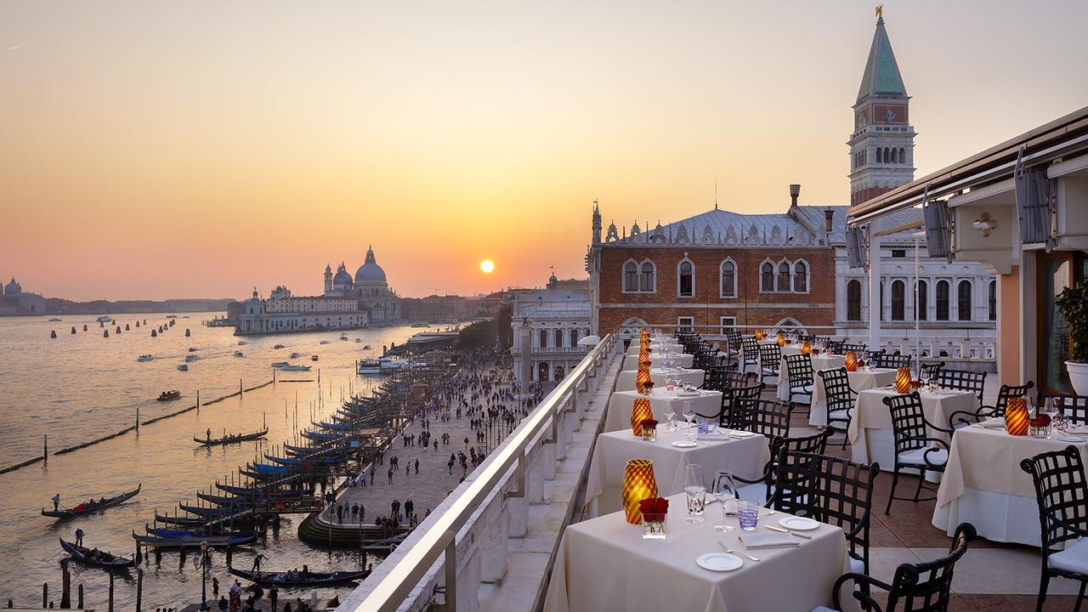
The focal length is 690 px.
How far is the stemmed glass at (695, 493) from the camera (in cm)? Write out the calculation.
Opposite edges: (692, 464), (698, 523)
Real size ≈ 25.5 cm
Apparent size = √((698 - 692)² + (523 - 464)²) = 59 px
Distance = focal length × real size / apparent size = 690 × 25.5 / 59 = 298.2 cm
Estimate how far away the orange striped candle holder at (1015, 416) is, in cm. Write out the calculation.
Opposite edges: (1017, 397), (1017, 436)
Real size ≈ 27.4 cm
Apparent size = 436 - 397 = 39 px
Distance = focal length × real size / apparent size = 690 × 27.4 / 39 = 484.8 cm
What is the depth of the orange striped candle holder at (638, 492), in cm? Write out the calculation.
Opposite edges: (639, 458), (639, 524)
Real size ≈ 27.9 cm
Apparent size = 524 - 458 = 66 px
Distance = focal length × real size / apparent size = 690 × 27.9 / 66 = 291.7 cm
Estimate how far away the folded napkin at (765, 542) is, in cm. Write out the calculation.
Opposite edges: (740, 543), (800, 540)
Real size ≈ 23.7 cm
Apparent size = √((800 - 740)² + (543 - 540)²) = 60 px
Distance = focal length × real size / apparent size = 690 × 23.7 / 60 = 272.6 cm
